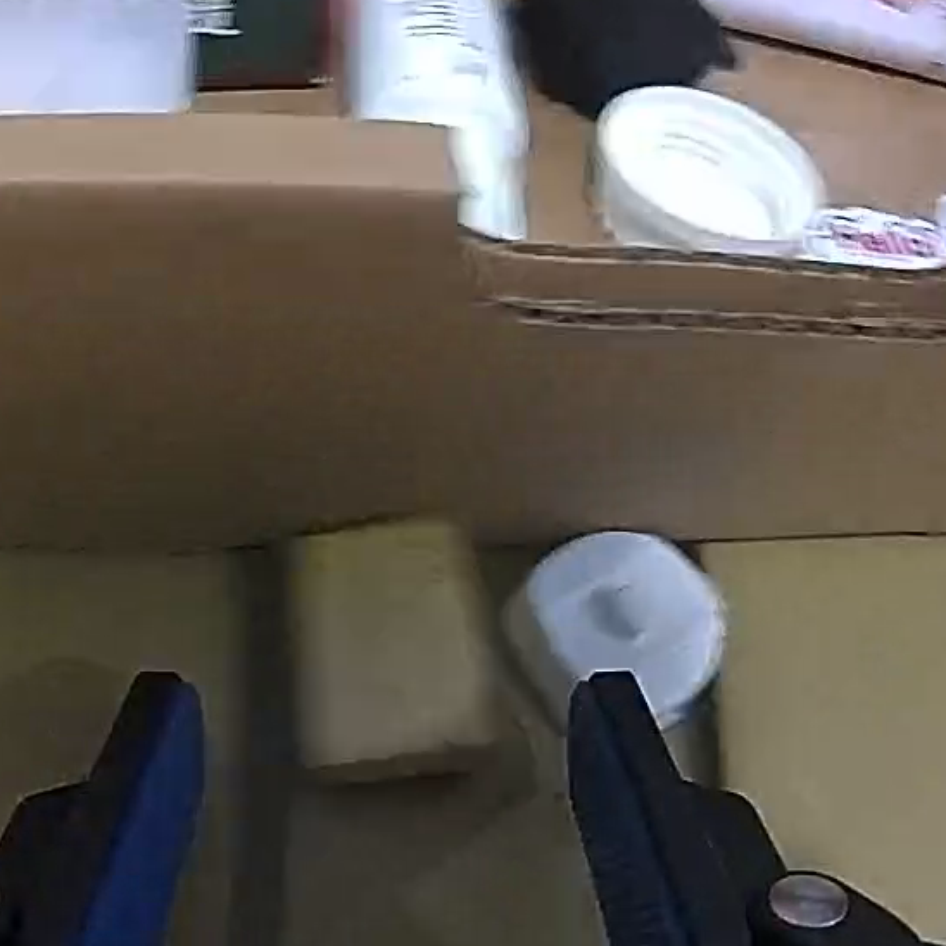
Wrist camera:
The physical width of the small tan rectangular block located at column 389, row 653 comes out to 2.3 cm.
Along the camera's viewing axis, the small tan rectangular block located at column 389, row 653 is 12.7 cm out.
